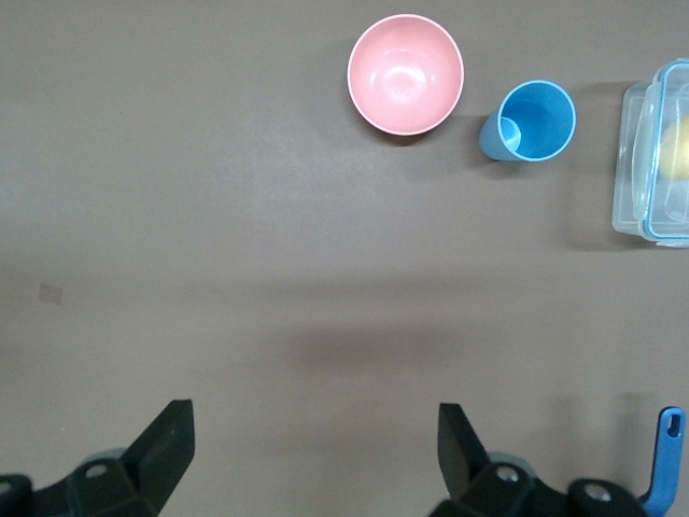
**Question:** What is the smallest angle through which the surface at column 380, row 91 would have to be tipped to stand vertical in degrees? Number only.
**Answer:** 76

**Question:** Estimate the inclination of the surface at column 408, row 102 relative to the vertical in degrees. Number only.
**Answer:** 81

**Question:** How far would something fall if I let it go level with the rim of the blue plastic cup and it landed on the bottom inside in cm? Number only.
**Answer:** 10.0

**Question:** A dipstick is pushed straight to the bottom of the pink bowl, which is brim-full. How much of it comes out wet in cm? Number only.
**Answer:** 4.0

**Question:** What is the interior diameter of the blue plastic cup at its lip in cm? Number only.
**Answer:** 7.5

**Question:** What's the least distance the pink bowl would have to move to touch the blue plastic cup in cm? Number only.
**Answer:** 3.7

